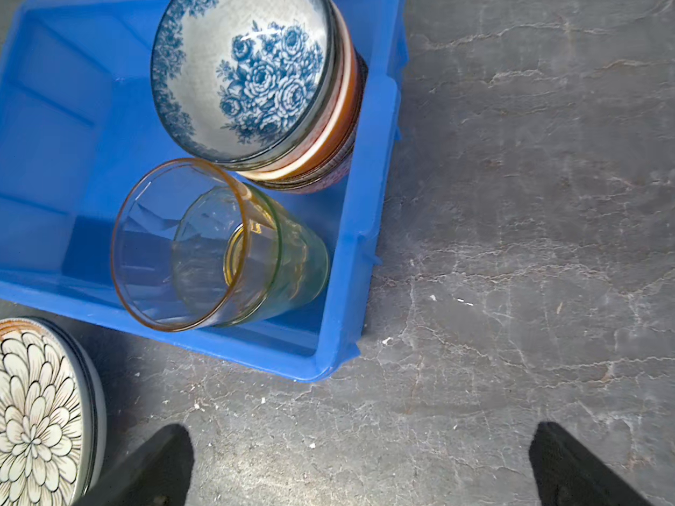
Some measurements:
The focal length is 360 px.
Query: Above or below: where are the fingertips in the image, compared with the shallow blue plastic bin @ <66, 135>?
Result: Below.
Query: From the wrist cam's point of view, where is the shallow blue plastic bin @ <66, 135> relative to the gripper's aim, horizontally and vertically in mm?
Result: Left by 299 millimeters, then up by 14 millimeters.
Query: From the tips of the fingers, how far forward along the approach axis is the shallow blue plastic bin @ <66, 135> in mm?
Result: 321 millimeters.
